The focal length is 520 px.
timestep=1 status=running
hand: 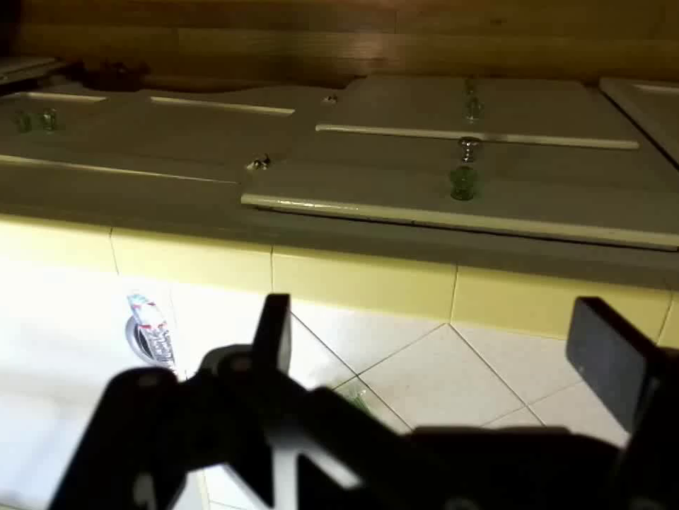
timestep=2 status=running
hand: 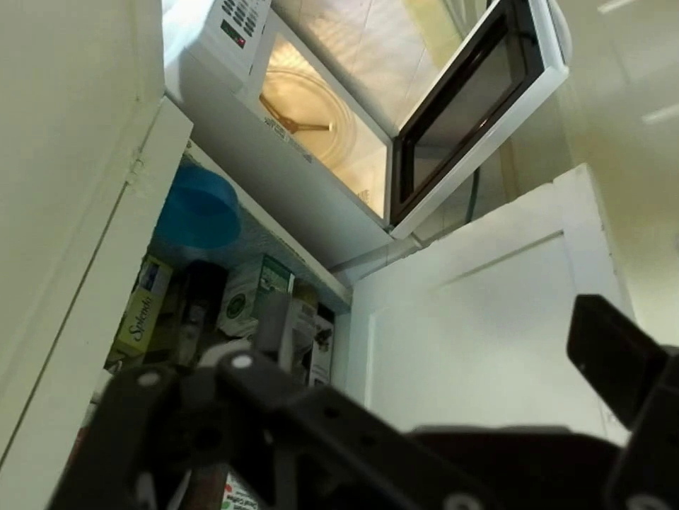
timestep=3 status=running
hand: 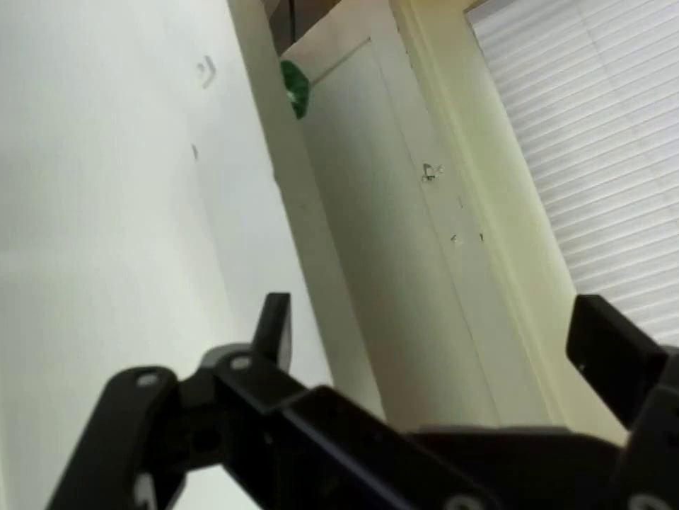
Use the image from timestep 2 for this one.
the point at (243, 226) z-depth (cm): 73
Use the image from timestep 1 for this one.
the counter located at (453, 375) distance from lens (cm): 47
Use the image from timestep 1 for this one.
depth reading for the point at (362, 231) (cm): 48
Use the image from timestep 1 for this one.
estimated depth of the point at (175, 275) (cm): 47
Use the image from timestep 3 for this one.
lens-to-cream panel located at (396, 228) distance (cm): 71
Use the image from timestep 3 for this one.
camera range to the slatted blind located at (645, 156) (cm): 75
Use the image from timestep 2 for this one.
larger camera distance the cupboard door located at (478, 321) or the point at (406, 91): point at (406, 91)
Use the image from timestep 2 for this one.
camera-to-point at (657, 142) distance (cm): 89
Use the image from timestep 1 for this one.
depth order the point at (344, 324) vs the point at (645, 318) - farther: point at (344, 324)
